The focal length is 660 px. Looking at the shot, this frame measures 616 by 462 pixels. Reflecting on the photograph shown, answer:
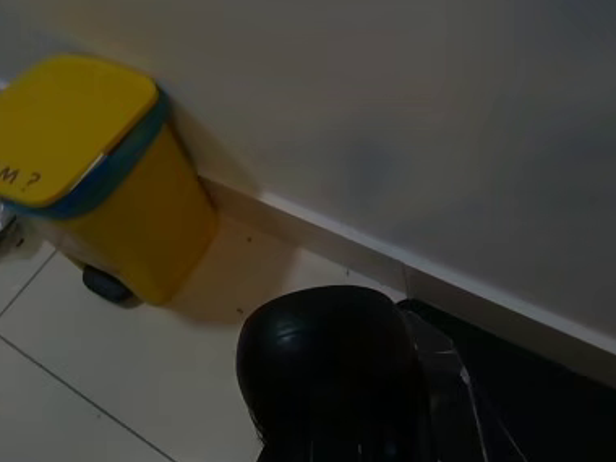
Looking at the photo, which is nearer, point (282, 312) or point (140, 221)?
point (282, 312)

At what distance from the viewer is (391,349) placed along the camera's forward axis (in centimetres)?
8.4

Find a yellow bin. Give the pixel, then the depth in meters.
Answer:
[93,172], 0.721 meters

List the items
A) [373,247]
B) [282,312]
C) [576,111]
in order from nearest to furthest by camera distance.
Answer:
[282,312] < [576,111] < [373,247]

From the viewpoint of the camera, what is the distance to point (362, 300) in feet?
0.288

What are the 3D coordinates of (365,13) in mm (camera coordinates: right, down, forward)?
(41, -152, 465)

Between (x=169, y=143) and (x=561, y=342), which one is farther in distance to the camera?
(x=169, y=143)

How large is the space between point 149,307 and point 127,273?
85mm

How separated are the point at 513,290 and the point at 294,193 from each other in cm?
28.8

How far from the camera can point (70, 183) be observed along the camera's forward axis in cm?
71.2

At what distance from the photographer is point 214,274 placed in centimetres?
91.9

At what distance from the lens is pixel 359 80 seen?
20.86 inches

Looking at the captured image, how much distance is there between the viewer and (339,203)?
0.760 metres

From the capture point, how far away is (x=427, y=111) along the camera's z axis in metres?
0.511

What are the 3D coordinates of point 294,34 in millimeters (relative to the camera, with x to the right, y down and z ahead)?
(-11, -156, 530)

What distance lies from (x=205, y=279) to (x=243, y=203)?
122mm

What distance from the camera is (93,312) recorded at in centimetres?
93.5

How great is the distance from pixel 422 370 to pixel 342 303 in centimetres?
1.4
